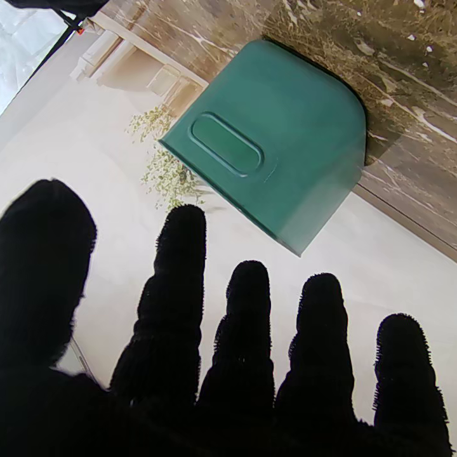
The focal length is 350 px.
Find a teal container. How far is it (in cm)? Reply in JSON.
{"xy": [268, 135], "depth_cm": 30.5}
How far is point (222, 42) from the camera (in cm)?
44.2
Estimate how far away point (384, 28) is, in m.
0.214
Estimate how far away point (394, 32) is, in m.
0.211
